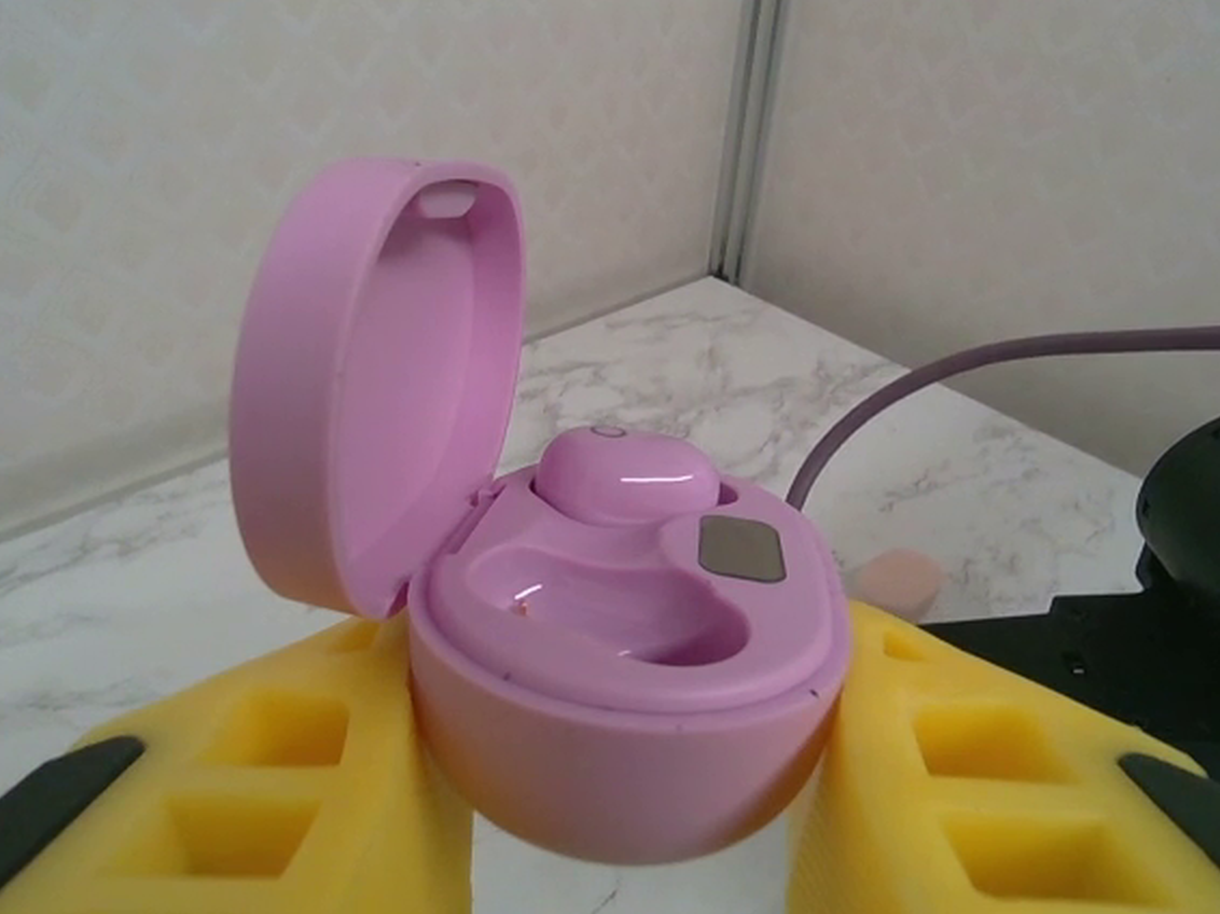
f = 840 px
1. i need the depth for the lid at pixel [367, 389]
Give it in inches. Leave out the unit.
3.2
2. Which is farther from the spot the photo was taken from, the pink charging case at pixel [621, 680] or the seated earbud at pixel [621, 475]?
seated earbud
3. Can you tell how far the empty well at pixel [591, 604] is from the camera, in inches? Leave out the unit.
3.1
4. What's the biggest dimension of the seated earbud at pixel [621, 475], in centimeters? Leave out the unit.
2.1
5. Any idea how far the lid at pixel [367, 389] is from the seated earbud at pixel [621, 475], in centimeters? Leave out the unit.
2.8
